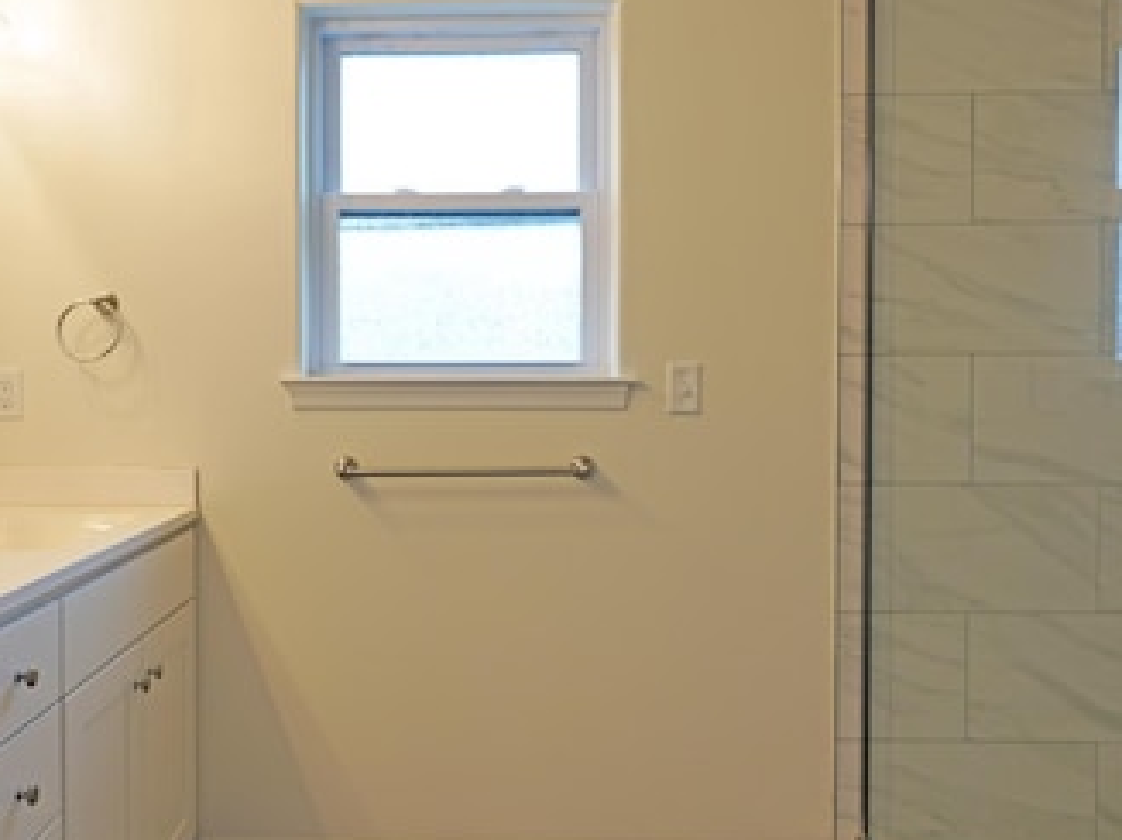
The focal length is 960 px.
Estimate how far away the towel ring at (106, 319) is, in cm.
217.0
